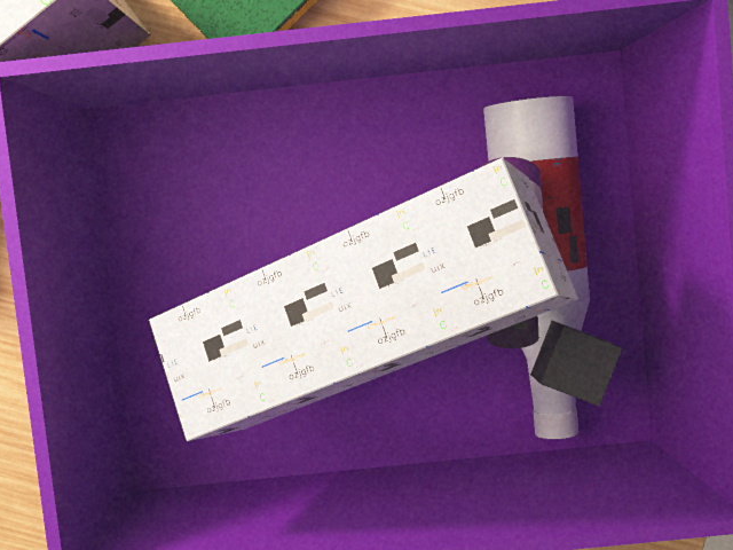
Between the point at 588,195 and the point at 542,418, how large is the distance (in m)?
0.16

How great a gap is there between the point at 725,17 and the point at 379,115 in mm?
247

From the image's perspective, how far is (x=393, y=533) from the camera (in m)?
0.54

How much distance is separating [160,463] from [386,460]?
0.17 meters

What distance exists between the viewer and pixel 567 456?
0.66 m

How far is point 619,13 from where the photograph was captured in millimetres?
502

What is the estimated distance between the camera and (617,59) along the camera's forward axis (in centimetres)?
65.4

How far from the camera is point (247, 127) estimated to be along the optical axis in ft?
2.15

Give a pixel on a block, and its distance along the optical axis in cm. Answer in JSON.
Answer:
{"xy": [575, 362], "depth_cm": 57.3}

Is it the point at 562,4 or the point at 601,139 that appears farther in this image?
the point at 601,139

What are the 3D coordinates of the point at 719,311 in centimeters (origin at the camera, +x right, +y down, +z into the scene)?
(20.1, 2.0, 52.3)

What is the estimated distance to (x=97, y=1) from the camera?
526 mm

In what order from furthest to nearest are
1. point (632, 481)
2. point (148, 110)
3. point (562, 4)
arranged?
point (148, 110), point (632, 481), point (562, 4)

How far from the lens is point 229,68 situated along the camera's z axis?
0.54 metres

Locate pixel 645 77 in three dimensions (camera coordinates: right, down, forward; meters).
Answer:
(0.184, -0.131, 0.606)

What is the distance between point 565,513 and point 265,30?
0.37 meters

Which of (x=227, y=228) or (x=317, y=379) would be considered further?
(x=227, y=228)

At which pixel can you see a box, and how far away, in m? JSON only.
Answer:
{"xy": [364, 303], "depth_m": 0.483}

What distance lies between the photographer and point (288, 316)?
0.50 metres
